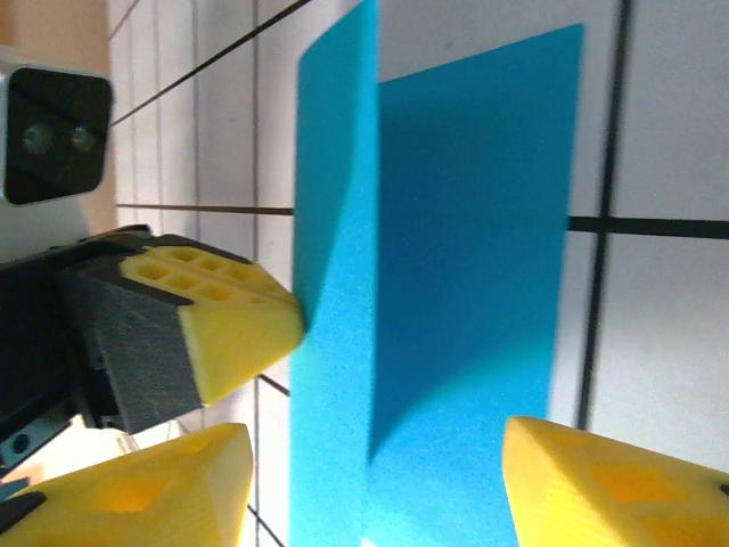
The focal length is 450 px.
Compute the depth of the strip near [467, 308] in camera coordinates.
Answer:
About 15.0 centimeters
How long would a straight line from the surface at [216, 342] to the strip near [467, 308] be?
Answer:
About 8.1 centimeters
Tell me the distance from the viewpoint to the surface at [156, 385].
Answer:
About 14.3 centimeters
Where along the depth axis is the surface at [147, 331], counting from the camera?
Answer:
About 13.7 centimeters
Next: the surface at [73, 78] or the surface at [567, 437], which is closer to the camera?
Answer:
The surface at [567, 437]
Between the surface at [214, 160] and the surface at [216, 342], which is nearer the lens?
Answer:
The surface at [216, 342]
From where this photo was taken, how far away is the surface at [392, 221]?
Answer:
About 17.5 centimeters
